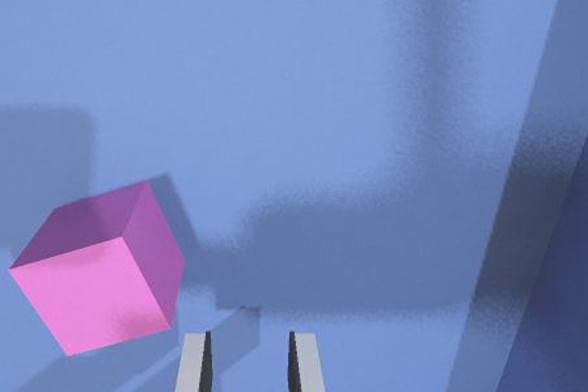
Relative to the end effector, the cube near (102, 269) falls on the left.
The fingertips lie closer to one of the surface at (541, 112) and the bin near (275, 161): the bin near (275, 161).
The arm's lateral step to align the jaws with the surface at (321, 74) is 2.1 centimeters to the right.
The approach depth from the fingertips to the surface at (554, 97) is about 2.8 centimeters.
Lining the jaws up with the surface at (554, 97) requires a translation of 9.4 centimeters to the right and 7.6 centimeters up.
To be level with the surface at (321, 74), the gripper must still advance 2.7 centimeters.
